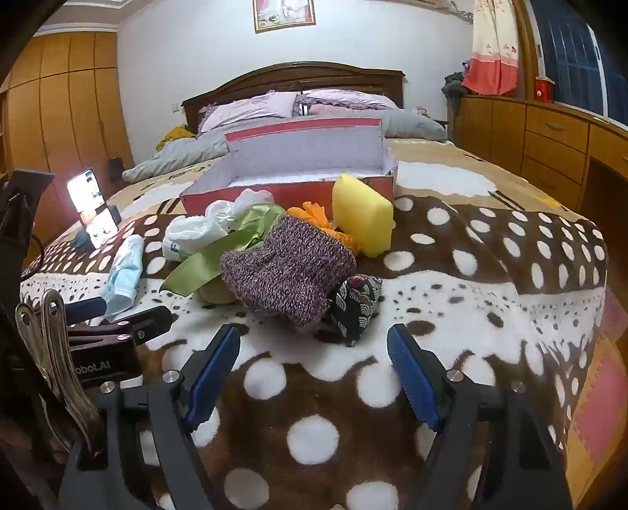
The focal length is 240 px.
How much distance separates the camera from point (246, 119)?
134.7 cm

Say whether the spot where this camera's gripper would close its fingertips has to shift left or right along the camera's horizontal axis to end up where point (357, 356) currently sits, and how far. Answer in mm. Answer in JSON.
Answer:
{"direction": "right", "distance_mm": 25}

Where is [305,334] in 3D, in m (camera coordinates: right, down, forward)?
(-0.006, 0.047, 0.157)

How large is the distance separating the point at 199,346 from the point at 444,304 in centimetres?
17.7

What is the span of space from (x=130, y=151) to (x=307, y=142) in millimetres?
2896

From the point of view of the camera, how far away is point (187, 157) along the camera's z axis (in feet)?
3.163

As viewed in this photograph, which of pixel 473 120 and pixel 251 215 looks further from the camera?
pixel 473 120

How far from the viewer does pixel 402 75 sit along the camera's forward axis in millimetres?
1587

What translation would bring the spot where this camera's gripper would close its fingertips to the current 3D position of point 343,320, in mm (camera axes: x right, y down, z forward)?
(16, -2, 14)

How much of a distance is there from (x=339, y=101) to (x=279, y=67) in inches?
34.50

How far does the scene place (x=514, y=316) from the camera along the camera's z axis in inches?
5.47

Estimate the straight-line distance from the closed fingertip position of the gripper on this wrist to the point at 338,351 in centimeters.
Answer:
2.5

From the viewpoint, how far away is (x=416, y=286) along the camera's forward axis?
171mm

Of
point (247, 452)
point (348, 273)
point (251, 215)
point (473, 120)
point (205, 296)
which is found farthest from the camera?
point (473, 120)

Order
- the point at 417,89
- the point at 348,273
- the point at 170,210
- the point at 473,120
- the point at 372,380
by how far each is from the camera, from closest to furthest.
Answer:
the point at 372,380 → the point at 348,273 → the point at 170,210 → the point at 473,120 → the point at 417,89

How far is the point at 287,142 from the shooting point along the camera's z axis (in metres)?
0.374

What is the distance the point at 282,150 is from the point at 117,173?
8.368 ft

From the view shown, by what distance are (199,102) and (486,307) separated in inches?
103.18

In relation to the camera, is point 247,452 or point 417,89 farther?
point 417,89

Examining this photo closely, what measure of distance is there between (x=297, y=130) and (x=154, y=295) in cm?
32.2

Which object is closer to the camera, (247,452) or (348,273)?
(247,452)

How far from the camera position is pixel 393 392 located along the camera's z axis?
0.112m

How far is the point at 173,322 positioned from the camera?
17.0cm

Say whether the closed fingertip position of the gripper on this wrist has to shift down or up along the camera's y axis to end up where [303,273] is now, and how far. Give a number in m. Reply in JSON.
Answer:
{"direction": "up", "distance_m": 0.031}

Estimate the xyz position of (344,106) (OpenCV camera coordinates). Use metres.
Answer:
(0.196, -1.038, 1.348)

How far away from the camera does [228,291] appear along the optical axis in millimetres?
179

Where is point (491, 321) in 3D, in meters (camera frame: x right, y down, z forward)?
(0.128, 0.041, 0.138)
